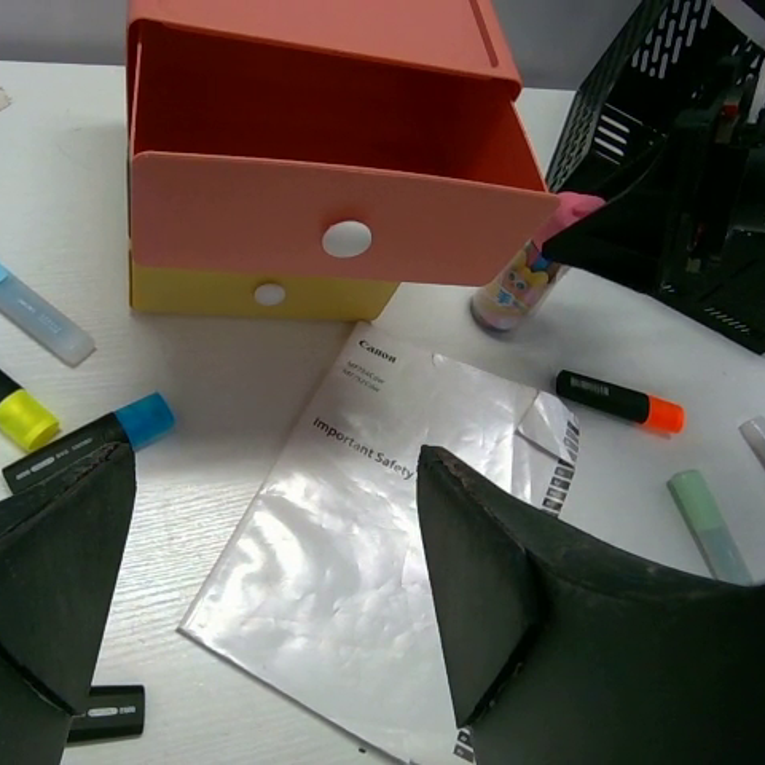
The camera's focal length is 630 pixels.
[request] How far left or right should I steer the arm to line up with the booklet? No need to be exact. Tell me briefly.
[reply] About 0.02 m right.
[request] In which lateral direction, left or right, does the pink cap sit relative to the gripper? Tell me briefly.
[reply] Right, no doubt.
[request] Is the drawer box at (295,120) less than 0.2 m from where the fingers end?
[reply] no
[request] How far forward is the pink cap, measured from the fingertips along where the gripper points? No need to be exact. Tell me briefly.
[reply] Looks like 0.27 m.
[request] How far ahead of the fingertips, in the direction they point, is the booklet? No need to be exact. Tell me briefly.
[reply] Still 0.06 m.
